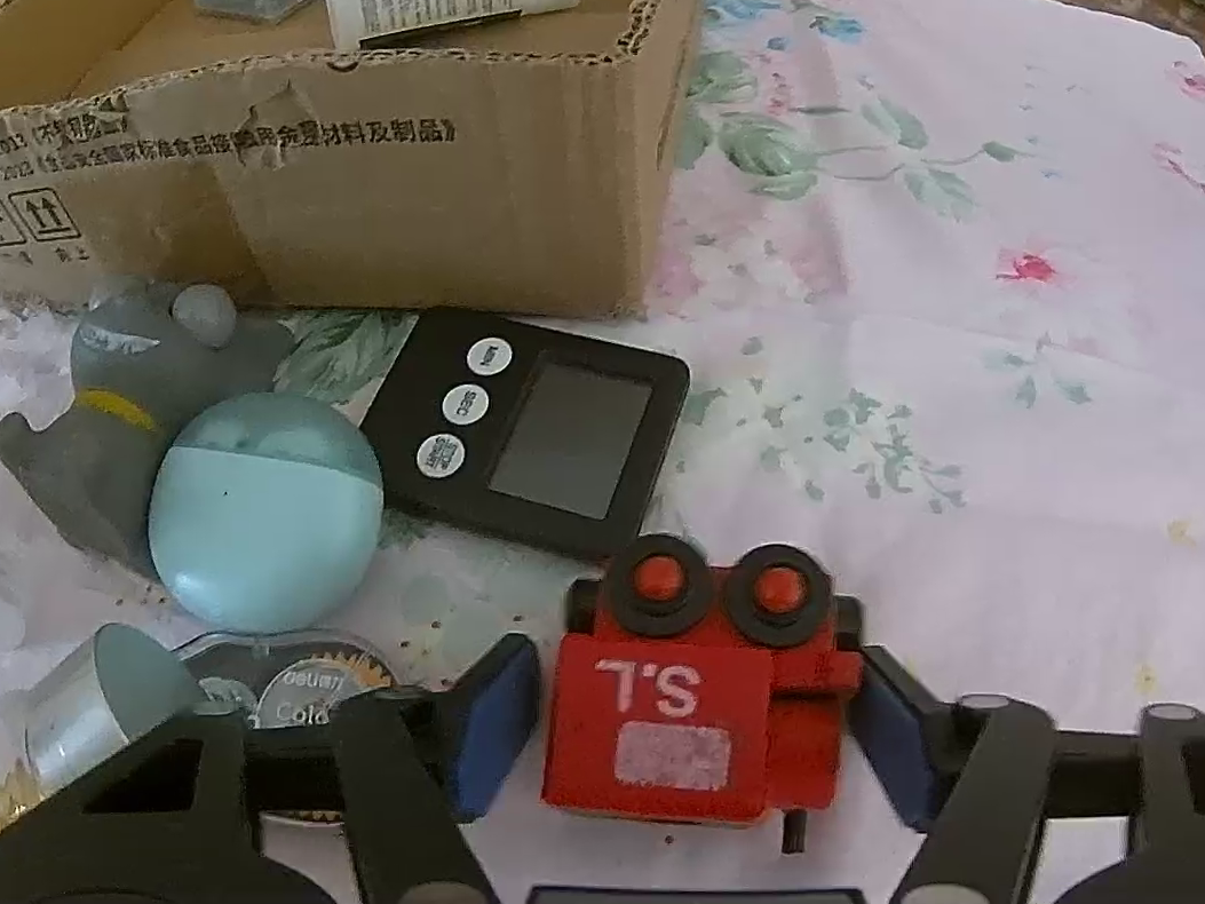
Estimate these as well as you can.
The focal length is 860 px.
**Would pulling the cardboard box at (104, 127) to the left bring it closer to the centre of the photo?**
no

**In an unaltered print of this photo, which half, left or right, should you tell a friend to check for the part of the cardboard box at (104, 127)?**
left

